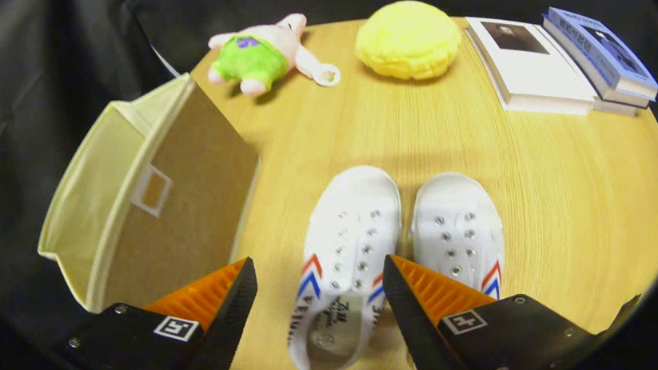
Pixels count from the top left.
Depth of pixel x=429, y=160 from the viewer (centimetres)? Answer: 30.2 centimetres
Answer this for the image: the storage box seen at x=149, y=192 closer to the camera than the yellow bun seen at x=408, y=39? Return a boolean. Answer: true
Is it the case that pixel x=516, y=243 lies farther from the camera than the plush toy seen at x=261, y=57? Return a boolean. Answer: false
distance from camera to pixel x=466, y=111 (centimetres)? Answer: 31.3 centimetres
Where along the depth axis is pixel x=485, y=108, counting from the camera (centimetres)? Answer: 30.6 centimetres
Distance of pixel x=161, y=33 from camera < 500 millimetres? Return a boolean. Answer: false
